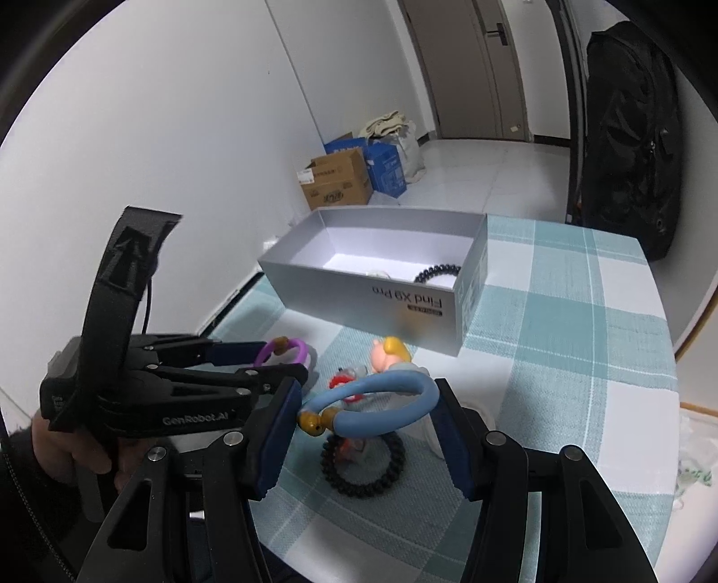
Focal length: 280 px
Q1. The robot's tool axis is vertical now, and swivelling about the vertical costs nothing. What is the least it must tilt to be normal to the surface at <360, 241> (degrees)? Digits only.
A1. 86

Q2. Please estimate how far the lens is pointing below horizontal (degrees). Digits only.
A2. 39

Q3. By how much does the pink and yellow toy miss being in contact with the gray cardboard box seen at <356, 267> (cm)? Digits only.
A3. 1.1

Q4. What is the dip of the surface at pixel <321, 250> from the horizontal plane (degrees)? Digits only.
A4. 87

